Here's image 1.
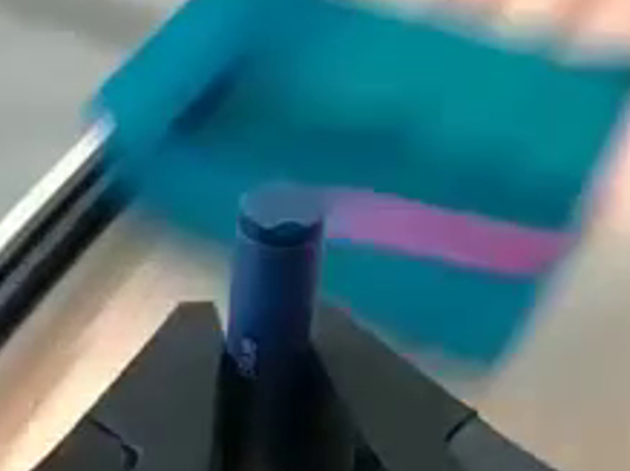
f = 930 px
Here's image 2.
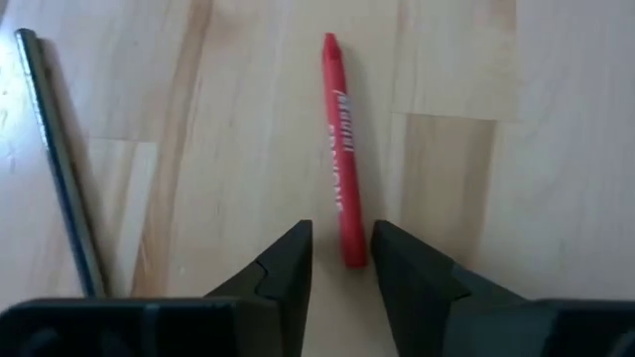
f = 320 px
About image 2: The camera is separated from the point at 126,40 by 0.13 metres.
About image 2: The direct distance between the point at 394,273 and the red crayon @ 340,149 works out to 0.05 metres.
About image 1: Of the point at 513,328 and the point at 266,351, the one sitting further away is the point at 513,328.
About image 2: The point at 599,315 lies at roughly 0.04 metres from the camera.
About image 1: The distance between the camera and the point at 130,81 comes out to 0.38 metres.
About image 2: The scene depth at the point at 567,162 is 0.11 metres.
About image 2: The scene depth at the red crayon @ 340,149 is 0.11 metres.
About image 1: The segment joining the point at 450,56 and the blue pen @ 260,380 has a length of 0.34 metres.
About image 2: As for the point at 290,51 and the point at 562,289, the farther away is the point at 290,51.
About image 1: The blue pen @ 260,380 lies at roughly 0.09 metres from the camera.
